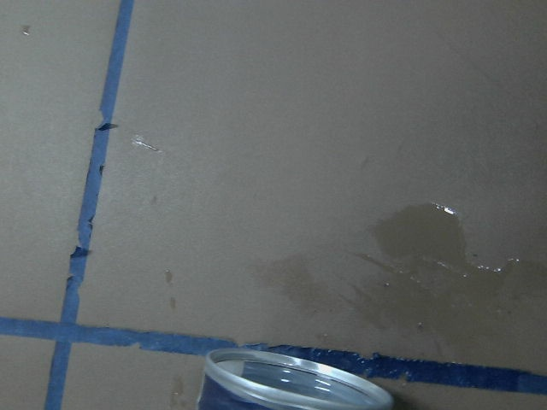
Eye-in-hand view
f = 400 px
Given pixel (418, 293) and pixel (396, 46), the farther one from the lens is pixel (396, 46).
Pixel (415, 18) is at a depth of 23.9 cm.
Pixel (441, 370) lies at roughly 19.3 cm from the camera.
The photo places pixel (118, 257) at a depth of 23.3 cm.
